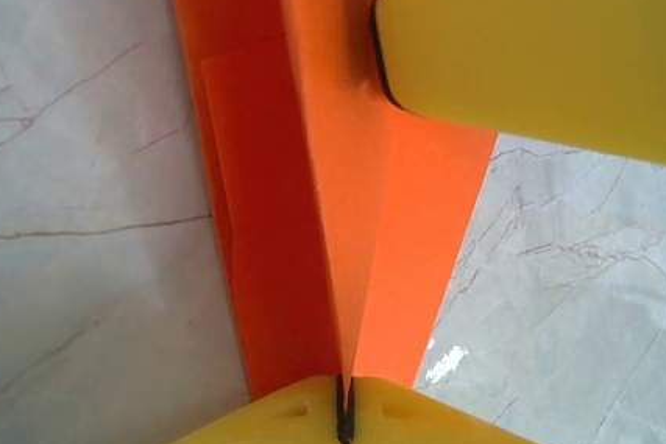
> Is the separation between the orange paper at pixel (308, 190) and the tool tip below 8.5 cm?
Yes
